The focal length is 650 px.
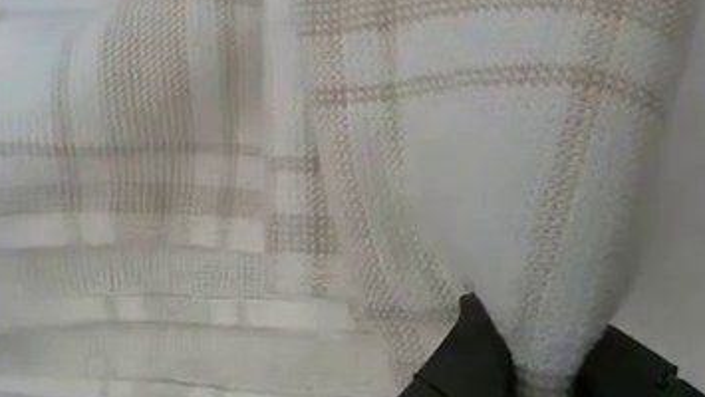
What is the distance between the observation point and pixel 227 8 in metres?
0.16

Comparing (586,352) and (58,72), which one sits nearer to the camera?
(586,352)

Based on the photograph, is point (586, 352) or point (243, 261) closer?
point (586, 352)

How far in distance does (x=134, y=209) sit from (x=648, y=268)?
0.14m

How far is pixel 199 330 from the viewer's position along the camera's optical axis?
0.582ft

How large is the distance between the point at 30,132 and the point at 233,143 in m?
0.05

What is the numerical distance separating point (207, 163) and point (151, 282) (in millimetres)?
36

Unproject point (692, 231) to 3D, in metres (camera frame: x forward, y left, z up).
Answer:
(0.159, -0.090, -0.009)

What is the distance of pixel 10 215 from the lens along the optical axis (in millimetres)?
185

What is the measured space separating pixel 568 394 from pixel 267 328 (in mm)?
107

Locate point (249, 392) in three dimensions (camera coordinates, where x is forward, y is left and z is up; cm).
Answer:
(17.6, 2.7, -5.2)

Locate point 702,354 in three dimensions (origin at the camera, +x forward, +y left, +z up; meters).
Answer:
(0.160, -0.095, -0.042)

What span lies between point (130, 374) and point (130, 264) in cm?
3.1

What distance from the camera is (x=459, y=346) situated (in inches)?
3.23

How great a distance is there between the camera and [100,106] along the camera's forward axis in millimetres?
172

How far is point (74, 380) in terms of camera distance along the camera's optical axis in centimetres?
19.3

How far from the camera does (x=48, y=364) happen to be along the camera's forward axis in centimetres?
19.5

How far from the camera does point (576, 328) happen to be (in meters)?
0.08

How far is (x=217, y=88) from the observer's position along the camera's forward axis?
16.6 cm

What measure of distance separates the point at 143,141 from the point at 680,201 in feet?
0.46
